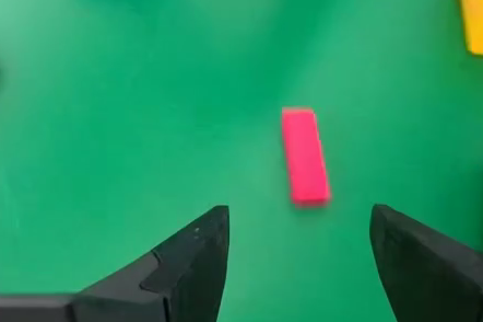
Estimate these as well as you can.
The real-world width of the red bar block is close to 28 mm.
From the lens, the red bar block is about 262 mm away.
